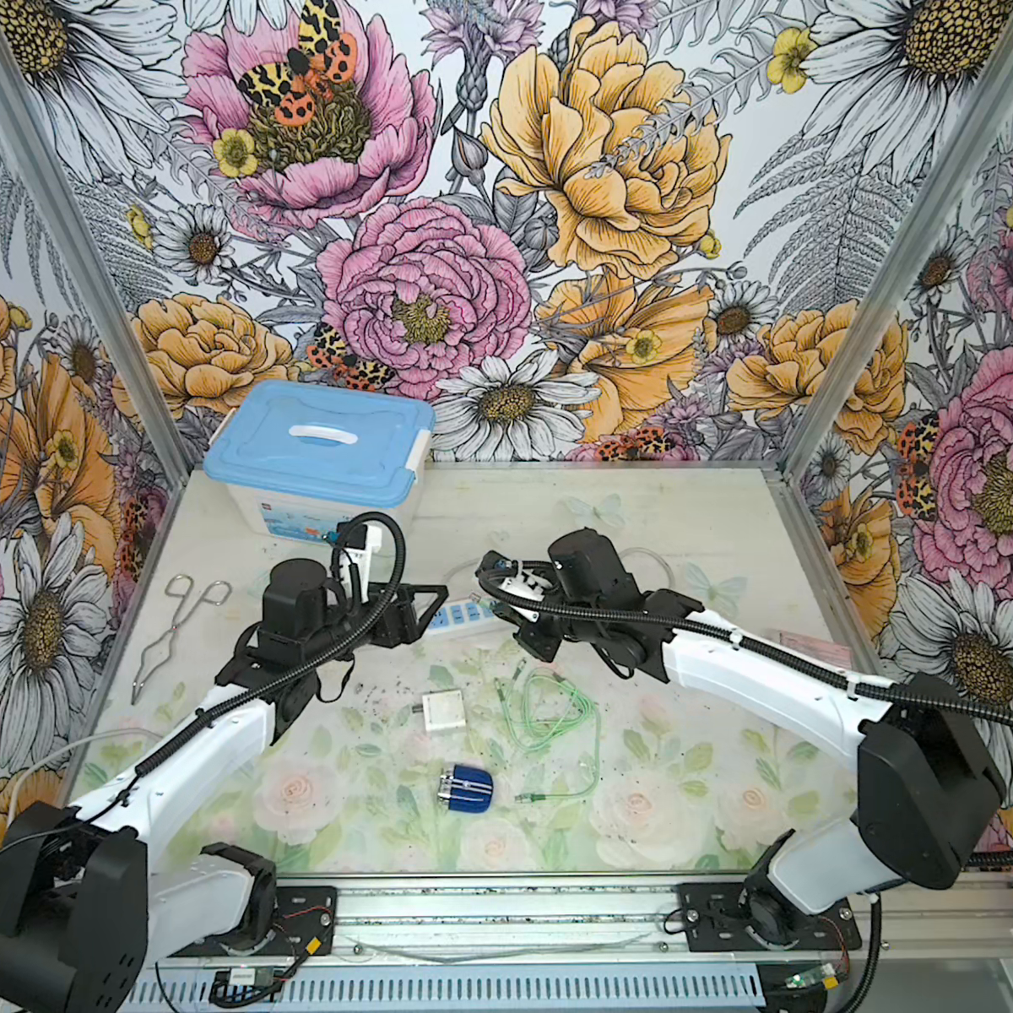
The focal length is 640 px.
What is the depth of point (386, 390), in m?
1.154
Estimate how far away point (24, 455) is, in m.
0.826
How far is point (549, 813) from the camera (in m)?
0.835
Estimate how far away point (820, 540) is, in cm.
119.3
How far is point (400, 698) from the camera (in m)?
0.939
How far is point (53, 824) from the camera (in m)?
0.429
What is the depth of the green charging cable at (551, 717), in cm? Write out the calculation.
Edge pixels: (506, 724), (596, 710)
True size: about 13.0 cm
Size in the image = sqrt((596 - 506)^2 + (724 - 710)^2) = 91 px
Distance from the camera = focal length * true size / size in the image = 640 * 13.0 / 91 = 91.4 cm
